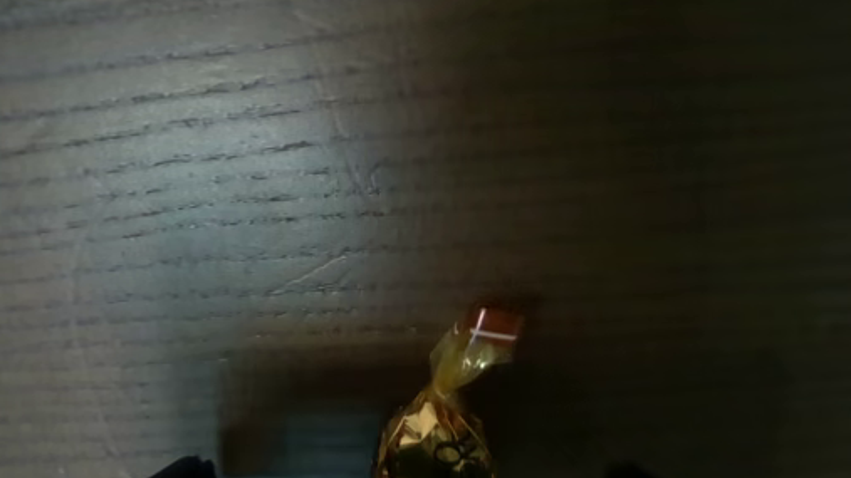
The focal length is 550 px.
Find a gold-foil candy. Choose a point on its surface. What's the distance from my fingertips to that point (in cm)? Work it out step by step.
Where the fingertips would meet: pixel (416, 464), depth ~ 9.9 cm
Gold-foil candy: pixel (432, 467), depth ~ 9.0 cm
Ahead = object depth - fingertip depth = 9.0 - 9.9 = -0.9 cm
Right of the fingertips ~ 0.2 cm
Down from the fingertips ~ -0.2 cm
Distance = sqrt(ahead**2 + right**2 + down**2) = sqrt((-0.9)**2 + 0.2**2 + (-0.2)**2) = 0.9 cm
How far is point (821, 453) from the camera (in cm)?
10.6
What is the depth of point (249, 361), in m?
0.098
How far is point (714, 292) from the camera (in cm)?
9.7
